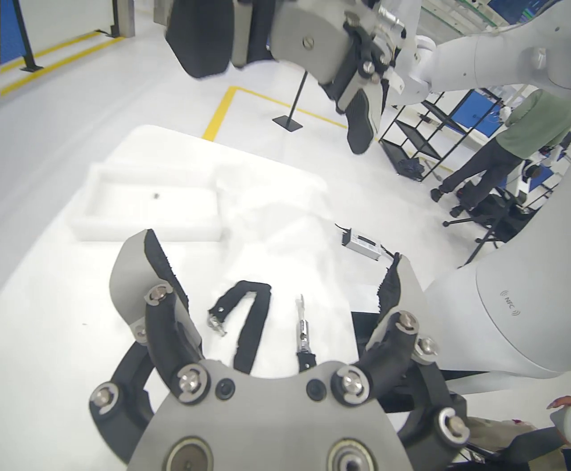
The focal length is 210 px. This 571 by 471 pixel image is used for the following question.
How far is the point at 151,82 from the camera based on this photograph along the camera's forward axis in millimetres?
2061

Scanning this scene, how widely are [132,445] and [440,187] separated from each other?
314.4cm

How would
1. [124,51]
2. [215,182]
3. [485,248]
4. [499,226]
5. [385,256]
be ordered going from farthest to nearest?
[124,51], [485,248], [499,226], [385,256], [215,182]

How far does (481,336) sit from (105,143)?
197.2cm

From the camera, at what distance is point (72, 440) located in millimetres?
218

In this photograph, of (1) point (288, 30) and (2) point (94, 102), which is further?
(2) point (94, 102)

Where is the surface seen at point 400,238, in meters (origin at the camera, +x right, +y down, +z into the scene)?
(1.077, -0.006, 1.776)

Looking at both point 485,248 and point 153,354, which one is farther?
point 485,248

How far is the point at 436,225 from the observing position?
82.14 inches

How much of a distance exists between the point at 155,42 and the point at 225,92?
64.73 inches

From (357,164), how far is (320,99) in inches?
66.68

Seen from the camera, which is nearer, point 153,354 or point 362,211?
point 153,354

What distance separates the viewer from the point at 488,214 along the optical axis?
7.422 feet

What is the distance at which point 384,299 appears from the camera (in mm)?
103

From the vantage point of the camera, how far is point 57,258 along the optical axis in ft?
1.087

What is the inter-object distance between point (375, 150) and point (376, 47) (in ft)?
10.225

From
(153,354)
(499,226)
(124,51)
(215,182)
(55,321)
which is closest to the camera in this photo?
(153,354)

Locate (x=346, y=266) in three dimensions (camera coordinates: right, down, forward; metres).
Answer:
(0.482, 0.176, 1.393)

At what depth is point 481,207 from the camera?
2.359 m

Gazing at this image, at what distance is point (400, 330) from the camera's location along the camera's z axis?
76mm

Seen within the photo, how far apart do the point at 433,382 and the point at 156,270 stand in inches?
4.29

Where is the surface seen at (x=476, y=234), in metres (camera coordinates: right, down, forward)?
(2.264, -0.053, 2.258)

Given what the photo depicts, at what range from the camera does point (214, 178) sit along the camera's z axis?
511 mm
